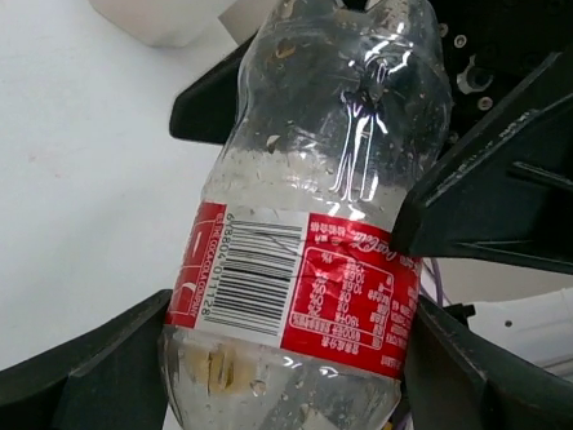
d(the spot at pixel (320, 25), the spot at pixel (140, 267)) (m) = 0.338
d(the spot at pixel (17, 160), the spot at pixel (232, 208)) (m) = 0.345
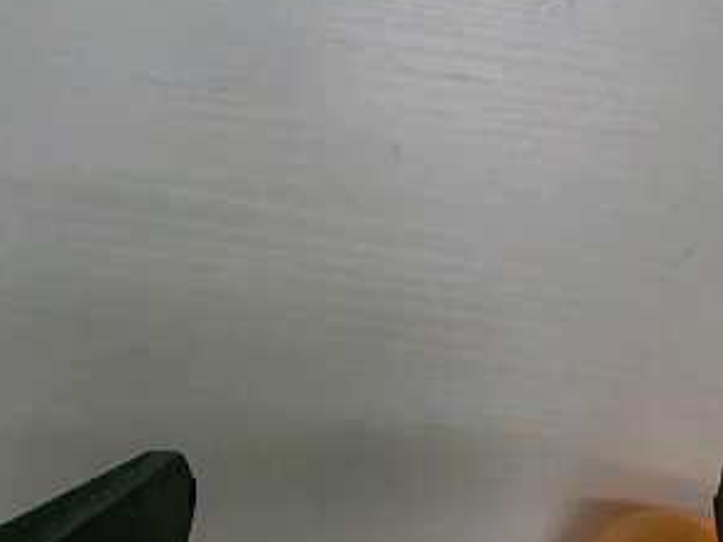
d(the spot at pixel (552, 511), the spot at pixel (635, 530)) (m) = 0.034
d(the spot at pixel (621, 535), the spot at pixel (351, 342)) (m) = 0.087
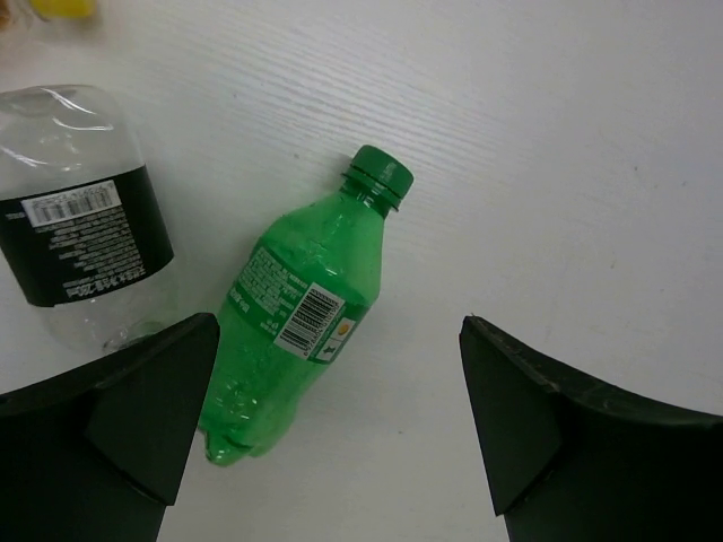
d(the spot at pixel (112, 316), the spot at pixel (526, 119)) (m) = 0.232
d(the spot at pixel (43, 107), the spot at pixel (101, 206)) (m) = 0.040
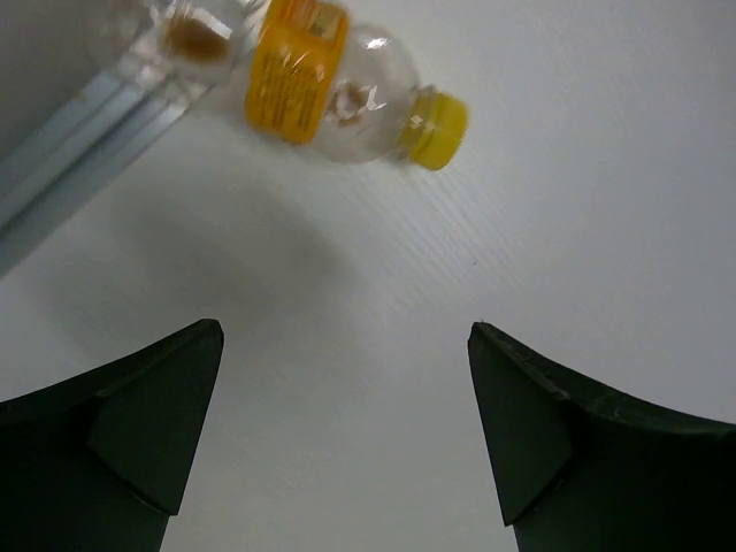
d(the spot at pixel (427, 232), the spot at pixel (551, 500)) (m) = 0.165
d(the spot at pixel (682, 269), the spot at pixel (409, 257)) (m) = 0.170
